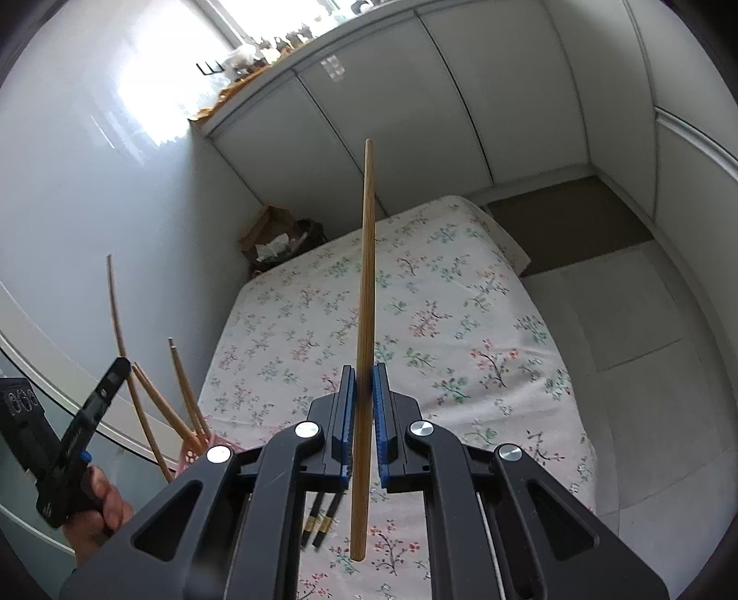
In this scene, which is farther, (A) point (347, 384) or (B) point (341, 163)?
(B) point (341, 163)

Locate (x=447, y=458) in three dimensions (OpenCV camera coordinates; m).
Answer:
(0.022, 0.041, 0.066)

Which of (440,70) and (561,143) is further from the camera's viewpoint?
(561,143)

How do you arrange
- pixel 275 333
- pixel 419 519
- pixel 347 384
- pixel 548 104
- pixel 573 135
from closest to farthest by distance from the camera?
pixel 347 384, pixel 419 519, pixel 275 333, pixel 548 104, pixel 573 135

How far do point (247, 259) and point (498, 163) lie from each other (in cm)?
89.1

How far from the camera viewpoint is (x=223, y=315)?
750mm

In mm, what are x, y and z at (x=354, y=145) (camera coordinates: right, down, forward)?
(-29, -504, 797)

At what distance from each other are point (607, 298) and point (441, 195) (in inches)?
24.79

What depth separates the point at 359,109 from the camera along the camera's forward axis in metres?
0.703

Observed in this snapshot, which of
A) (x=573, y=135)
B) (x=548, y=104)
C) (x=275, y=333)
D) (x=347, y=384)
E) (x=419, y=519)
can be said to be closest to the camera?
(x=347, y=384)

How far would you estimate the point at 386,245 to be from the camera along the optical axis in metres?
0.493

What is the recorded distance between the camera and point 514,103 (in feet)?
1.978

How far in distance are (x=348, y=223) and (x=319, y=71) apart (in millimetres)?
564

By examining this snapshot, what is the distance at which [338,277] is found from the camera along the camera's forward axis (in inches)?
20.11

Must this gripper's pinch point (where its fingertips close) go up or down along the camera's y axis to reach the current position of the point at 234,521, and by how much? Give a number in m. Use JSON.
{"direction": "down", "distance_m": 0.022}

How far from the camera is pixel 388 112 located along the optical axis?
70.2cm

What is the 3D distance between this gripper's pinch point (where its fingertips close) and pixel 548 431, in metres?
0.192

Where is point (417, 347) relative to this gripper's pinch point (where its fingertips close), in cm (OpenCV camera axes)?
(6.3, 1.4, 20.8)

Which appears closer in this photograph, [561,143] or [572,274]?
[572,274]

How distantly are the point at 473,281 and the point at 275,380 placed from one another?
32.9 centimetres

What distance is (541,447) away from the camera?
0.626ft

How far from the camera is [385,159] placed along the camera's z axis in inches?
32.48

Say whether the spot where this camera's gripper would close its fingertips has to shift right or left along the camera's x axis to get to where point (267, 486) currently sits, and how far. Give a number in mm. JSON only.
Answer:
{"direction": "left", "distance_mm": 24}

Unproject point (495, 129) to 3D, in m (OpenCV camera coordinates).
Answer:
(0.404, -0.544, 0.685)

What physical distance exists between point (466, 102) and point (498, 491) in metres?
0.909

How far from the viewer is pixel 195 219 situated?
0.715m

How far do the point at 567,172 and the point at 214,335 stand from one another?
126.2 centimetres
